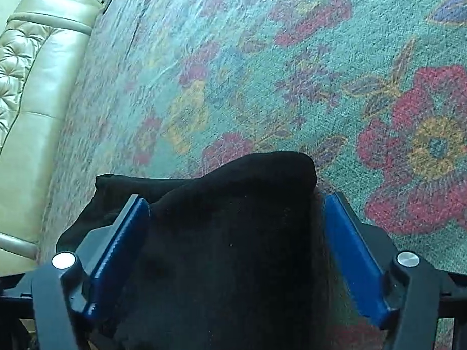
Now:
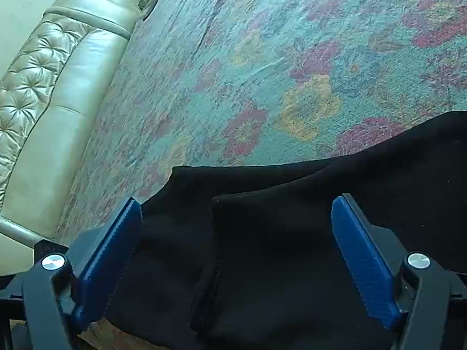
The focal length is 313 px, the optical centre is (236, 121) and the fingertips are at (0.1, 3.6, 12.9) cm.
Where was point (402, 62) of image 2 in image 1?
[262, 66]
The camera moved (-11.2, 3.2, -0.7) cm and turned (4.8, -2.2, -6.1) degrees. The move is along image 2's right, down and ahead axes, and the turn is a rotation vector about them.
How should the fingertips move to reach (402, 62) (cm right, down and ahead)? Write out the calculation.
Match in image 1: (262, 66)
Lens distortion: too large to triangulate
Depth by eye ≈ 24.0 cm
Right of the camera ≈ 14.3 cm
Down from the camera ≈ -5.1 cm
From the fingertips = (right, down, depth) − fingertips = (14.3, -5.1, 24.0) − (0.1, 3.6, 12.9) = (14.2, -8.7, 11.1) cm
Would closing now pinch that exact spot? no
